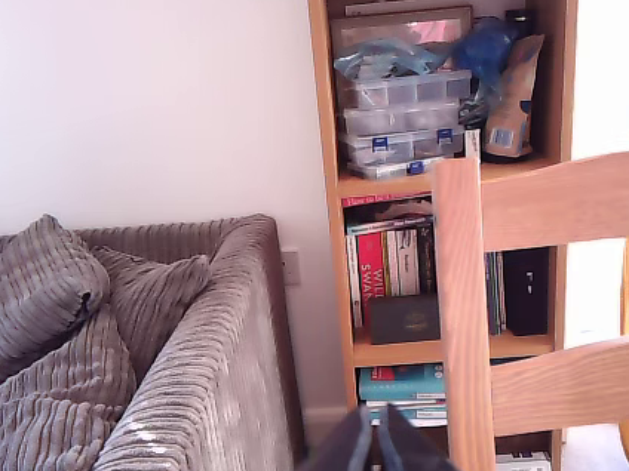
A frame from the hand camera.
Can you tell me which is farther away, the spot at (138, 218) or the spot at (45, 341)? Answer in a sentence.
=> My answer is the spot at (138, 218).
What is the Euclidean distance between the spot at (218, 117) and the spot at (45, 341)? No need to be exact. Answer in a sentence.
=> I'd say 2 feet.
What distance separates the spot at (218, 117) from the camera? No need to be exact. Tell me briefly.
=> Around 4 feet.
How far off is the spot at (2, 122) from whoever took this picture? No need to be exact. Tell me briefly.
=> Estimated at 5 feet.
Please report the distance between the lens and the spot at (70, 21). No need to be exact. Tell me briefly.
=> Depth: 4 feet.
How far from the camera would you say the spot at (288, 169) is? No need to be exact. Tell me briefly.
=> 5 feet, roughly.
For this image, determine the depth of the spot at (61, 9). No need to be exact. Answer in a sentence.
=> That's 4 feet.
